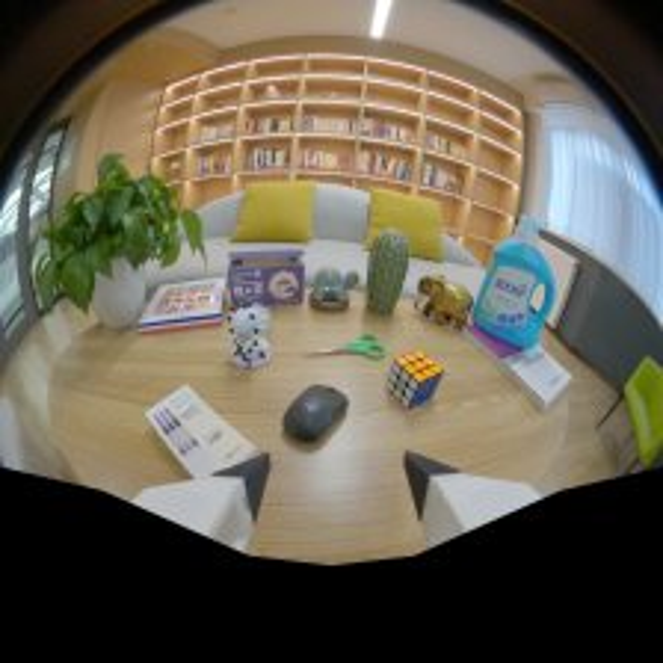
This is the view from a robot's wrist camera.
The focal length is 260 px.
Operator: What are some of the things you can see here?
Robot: Mouse, puzzle cube, scissors, cactus, elephant figurine, plant, blue bottle
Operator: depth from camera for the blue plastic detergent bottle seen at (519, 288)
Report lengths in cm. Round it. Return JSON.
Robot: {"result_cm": 41}
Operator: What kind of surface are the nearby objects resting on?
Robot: A light wooden table
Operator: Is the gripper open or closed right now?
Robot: Open
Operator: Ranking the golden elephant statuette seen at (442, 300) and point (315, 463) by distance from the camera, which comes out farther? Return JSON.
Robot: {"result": "golden elephant statuette seen at (442, 300)"}
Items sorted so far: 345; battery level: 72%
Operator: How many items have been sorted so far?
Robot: So far, 345 items have been sorted.
